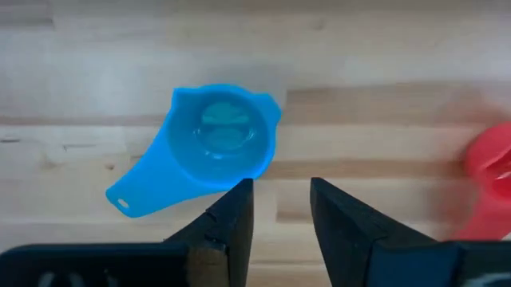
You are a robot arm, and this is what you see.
distance from fingertips to the light blue cup?
7.6cm
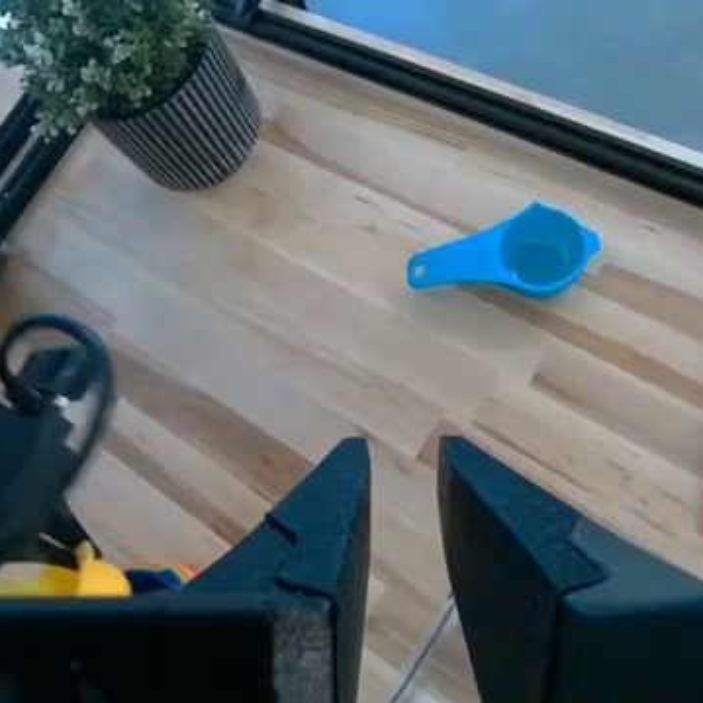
distance from fingertips to the light blue cup?
40.3cm
